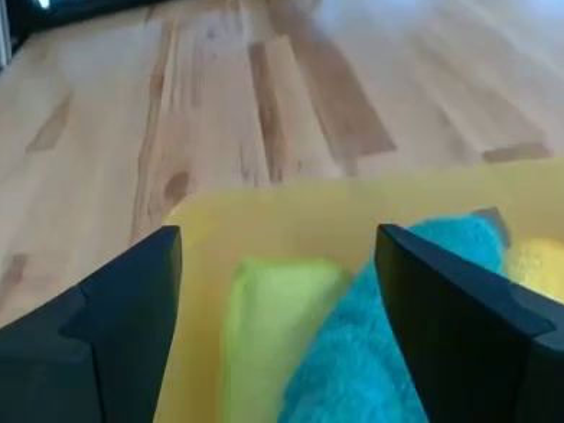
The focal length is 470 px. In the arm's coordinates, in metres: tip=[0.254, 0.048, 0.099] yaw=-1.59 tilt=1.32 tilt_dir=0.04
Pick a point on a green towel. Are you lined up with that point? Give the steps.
Green towel: at (267, 324)
Going straight down, the gripper lands at: (312, 399)
Offset right in the image: about -0.015 m
Offset up in the image: about 0.039 m
Image right, in the arm's axes = (cos(yaw), sin(yaw)) = (cos(-1.59), sin(-1.59)) = (-0.019, -1.000)
Image up, in the arm's axes = (-sin(yaw), cos(yaw)) = (1.000, -0.019)
Move = offset right * image right + offset up * image up = -0.015 * (-0.019, -1.000) + 0.039 * (1.000, -0.019) = (0.039, 0.014) m
Target = tip + move = (0.254, 0.048) + (0.039, 0.014) = (0.293, 0.062) m
Distance to move = sqrt(0.039^2 + 0.014^2) = 0.041 m
Lined up (within 0.02 m)? 0.041 >= 0.02, so no
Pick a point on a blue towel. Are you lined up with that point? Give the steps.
Blue towel: at (339, 358)
Going straight down, the gripper lands at: (312, 399)
Offset right in the image: about 0.011 m
Offset up in the image: about 0.012 m
Image right, in the arm's axes = (cos(yaw), sin(yaw)) = (cos(-1.59), sin(-1.59)) = (-0.019, -1.000)
Image up, in the arm's axes = (-sin(yaw), cos(yaw)) = (1.000, -0.019)
Move = offset right * image right + offset up * image up = 0.011 * (-0.019, -1.000) + 0.012 * (1.000, -0.019) = (0.012, -0.011) m
Target = tip + move = (0.254, 0.048) + (0.012, -0.011) = (0.266, 0.037) m
Distance to move = sqrt(0.012^2 + (-0.011)^2) = 0.016 m
Lined up (within 0.02 m)? 0.016 < 0.02, so yes
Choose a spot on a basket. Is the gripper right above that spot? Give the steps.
Basket: at (346, 189)
Going straight down, the gripper lands at: (312, 399)
Offset right in the image: about 0.030 m
Offset up in the image: about 0.103 m
Image right, in the arm's axes = (cos(yaw), sin(yaw)) = (cos(-1.59), sin(-1.59)) = (-0.019, -1.000)
Image up, in the arm's axes = (-sin(yaw), cos(yaw)) = (1.000, -0.019)
Move = offset right * image right + offset up * image up = 0.030 * (-0.019, -1.000) + 0.103 * (1.000, -0.019) = (0.102, -0.032) m
Target = tip + move = (0.254, 0.048) + (0.102, -0.032) = (0.356, 0.016) m
Distance to move = sqrt(0.102^2 + (-0.032)^2) = 0.107 m
Lined up (within 0.02 m)? 0.107 >= 0.02, so no
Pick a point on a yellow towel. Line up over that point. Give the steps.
Yellow towel: at (563, 280)
Going straight down, the gripper lands at: (312, 399)
Offset right in the image: about 0.106 m
Offset up in the image: about 0.048 m
Image right, in the arm's axes = (cos(yaw), sin(yaw)) = (cos(-1.59), sin(-1.59)) = (-0.019, -1.000)
Image up, in the arm's axes = (-sin(yaw), cos(yaw)) = (1.000, -0.019)
Move = offset right * image right + offset up * image up = 0.106 * (-0.019, -1.000) + 0.048 * (1.000, -0.019) = (0.046, -0.107) m
Target = tip + move = (0.254, 0.048) + (0.046, -0.107) = (0.300, -0.059) m
Distance to move = sqrt(0.046^2 + (-0.107)^2) = 0.116 m
Lined up before moving (within 0.02 m)? 0.116 >= 0.02, so no
